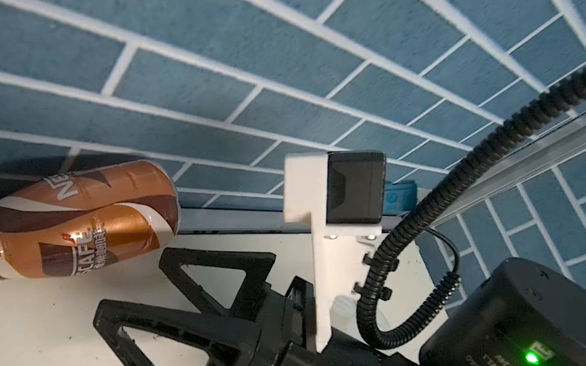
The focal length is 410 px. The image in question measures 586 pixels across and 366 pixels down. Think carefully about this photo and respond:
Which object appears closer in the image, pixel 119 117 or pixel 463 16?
pixel 119 117

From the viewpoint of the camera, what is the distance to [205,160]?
32.6cm

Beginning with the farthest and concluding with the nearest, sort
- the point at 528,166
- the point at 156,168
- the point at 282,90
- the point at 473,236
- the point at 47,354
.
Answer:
the point at 473,236 > the point at 528,166 > the point at 282,90 > the point at 156,168 > the point at 47,354

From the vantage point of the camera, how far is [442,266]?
2.311ft

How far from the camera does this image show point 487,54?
0.368 meters

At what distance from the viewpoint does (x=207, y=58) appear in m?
0.238

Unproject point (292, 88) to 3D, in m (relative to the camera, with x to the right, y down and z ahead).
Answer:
(-0.004, -0.057, 0.296)

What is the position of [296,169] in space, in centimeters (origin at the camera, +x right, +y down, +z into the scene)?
(0.0, -0.5, 20.6)

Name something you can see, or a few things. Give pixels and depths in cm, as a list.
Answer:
- back wall (202, 28): 22.0 cm
- brown bottle (51, 235): 19.9 cm

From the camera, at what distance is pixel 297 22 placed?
0.247 meters

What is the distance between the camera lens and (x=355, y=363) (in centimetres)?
21.3

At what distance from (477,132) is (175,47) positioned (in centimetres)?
39.1

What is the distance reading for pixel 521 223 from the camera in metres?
0.654

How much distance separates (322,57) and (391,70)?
2.73 inches

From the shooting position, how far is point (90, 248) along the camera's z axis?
0.704 feet

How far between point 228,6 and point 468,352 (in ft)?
0.617

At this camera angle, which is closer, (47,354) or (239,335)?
(239,335)

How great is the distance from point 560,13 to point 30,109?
0.365 metres
